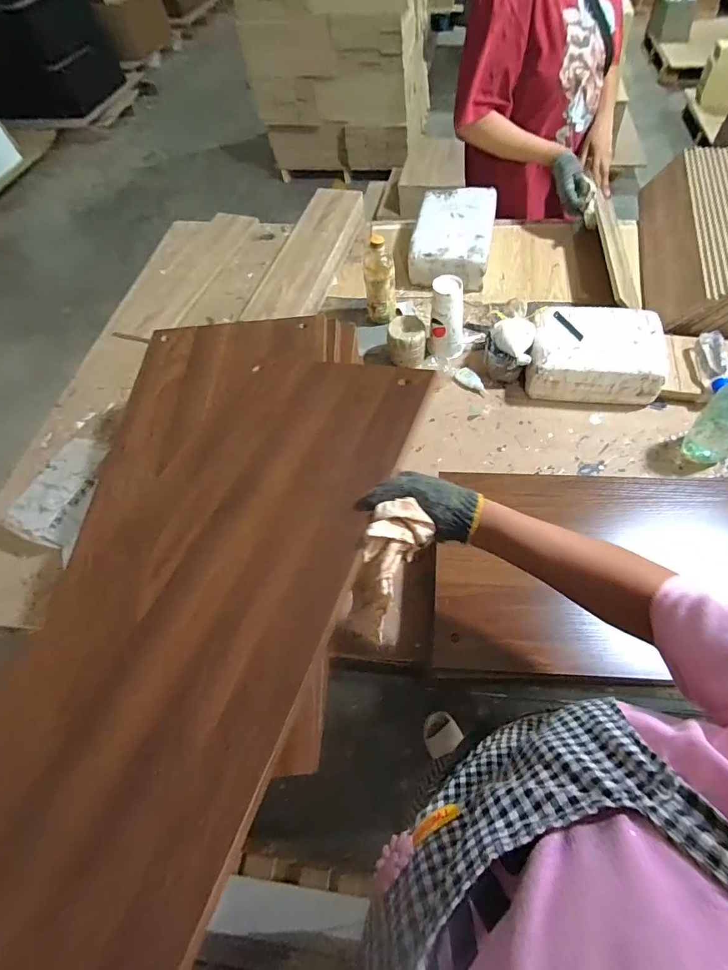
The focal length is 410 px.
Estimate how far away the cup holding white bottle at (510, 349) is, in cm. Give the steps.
Edge pixels: (509, 316), (509, 383)
True size ≈ 14.7 cm
Size in pixels = 383 − 316 = 67 px
Distance from the camera = focal length × true size / size in pixels = 410 × 14.7 / 67 = 90.0 cm
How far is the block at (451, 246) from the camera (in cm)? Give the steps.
Edge pixels: (465, 187), (465, 292)
True size ≈ 27.0 cm
Size in pixels = 292 − 187 = 105 px
Distance from the camera = focal length × true size / size in pixels = 410 × 27.0 / 105 = 105.4 cm
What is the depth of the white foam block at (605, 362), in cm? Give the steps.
Edge pixels: (525, 371), (669, 371)
True size ≈ 30.7 cm
Size in pixels = 669 − 525 = 144 px
Distance from the camera = focal length × true size / size in pixels = 410 × 30.7 / 144 = 87.4 cm
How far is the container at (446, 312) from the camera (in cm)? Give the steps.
Edge pixels: (447, 274), (446, 361)
True size ≈ 18.8 cm
Size in pixels = √((447 − 446)² + (361 − 274)²) = 87 px
Distance from the camera = focal length × true size / size in pixels = 410 × 18.8 / 87 = 88.6 cm
